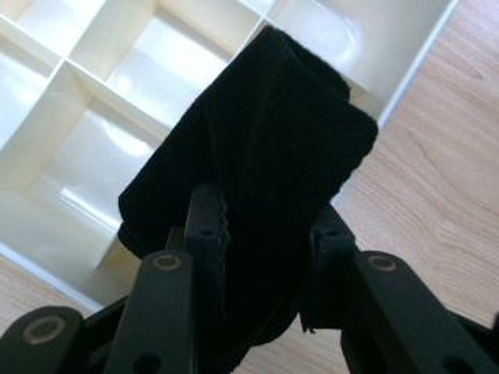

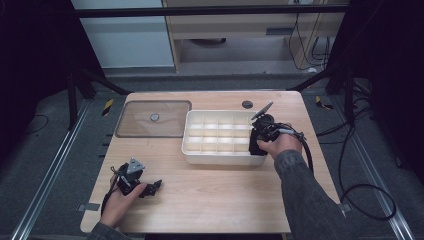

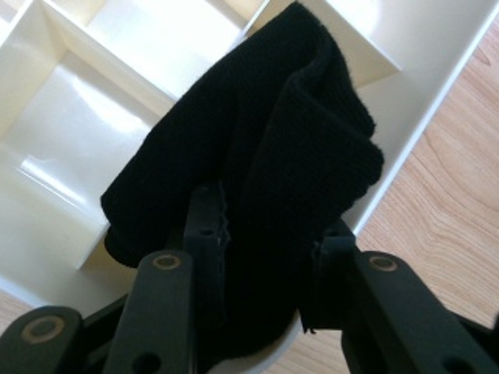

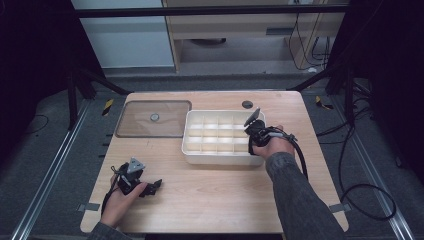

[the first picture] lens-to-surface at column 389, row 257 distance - 7.4 centimeters
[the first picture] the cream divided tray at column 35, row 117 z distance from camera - 13.4 centimeters
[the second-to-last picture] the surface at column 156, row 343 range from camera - 4.9 centimeters
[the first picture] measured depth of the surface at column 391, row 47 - 16.6 centimeters
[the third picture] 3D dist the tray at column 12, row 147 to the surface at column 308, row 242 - 13.0 centimeters
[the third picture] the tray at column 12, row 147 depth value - 13.5 centimeters
